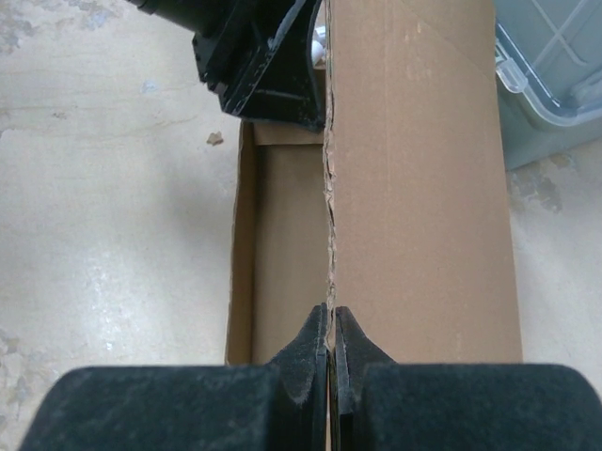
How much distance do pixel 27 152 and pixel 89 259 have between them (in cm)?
12.9

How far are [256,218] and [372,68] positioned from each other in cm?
19.8

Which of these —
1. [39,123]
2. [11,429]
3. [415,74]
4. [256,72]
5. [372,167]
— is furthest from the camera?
[39,123]

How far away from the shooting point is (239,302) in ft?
1.097

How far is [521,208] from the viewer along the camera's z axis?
1.238ft

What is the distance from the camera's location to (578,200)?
38.0cm

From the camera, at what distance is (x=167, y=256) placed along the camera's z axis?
36.6 cm

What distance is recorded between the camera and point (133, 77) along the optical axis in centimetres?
43.5

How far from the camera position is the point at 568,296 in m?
0.346

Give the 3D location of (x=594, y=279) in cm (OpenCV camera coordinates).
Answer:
(27.0, 5.0, 35.1)

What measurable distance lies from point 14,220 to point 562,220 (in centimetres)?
50.4

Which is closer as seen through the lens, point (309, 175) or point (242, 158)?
point (242, 158)

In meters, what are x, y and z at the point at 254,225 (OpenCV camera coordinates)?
(-0.041, 0.000, 0.371)

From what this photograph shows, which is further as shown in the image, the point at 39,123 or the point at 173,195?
the point at 39,123

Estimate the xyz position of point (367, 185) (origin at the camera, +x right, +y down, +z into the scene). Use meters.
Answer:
(0.031, -0.018, 0.187)

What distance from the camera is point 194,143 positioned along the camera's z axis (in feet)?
1.335

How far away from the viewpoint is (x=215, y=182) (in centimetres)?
39.1

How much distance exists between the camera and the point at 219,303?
1.147 feet

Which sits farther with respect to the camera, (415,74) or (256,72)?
(256,72)

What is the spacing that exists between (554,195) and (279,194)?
0.884ft

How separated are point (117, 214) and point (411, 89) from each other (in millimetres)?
286

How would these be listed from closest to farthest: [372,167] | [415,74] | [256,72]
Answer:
[372,167], [415,74], [256,72]

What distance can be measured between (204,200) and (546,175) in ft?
1.101
